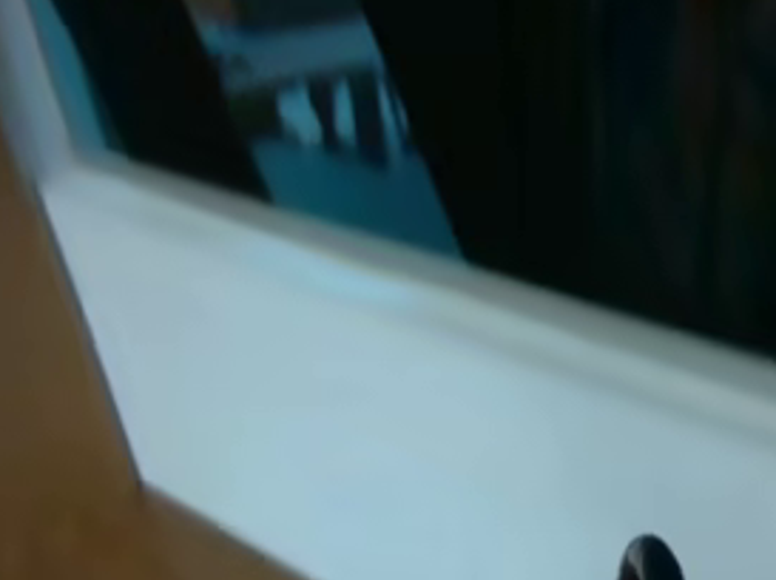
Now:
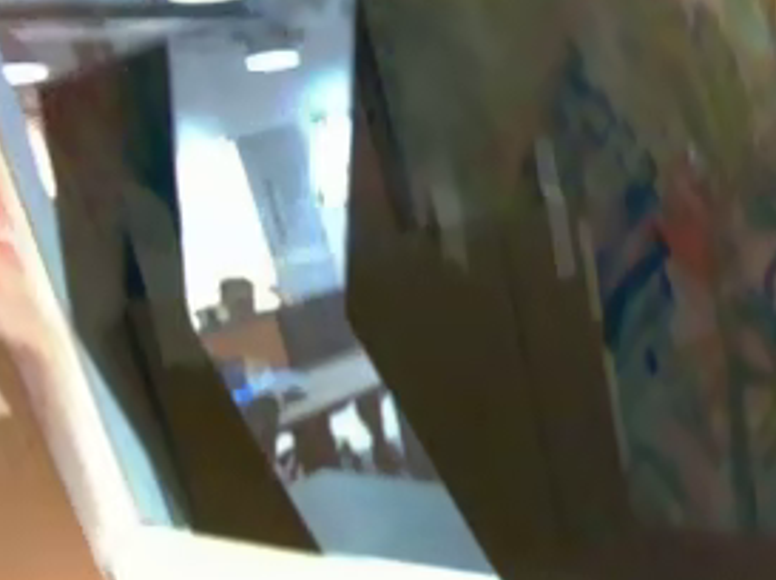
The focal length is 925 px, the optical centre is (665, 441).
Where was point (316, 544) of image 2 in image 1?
[267, 191]
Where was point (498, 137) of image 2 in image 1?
out of view
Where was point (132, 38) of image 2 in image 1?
out of view
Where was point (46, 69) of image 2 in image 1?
out of view
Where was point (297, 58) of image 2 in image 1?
out of view
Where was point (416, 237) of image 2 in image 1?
out of view
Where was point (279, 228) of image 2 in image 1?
out of view
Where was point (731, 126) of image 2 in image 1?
out of view
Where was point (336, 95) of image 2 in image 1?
out of view
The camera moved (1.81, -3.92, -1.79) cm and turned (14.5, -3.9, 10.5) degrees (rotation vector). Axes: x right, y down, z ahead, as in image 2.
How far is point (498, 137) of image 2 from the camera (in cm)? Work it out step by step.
Match in image 1: out of view, so can't triangulate
Depth by eye ≈ 56.1 cm
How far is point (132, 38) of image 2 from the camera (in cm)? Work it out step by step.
Match in image 1: out of view, so can't triangulate
Depth by eye ≈ 71.3 cm
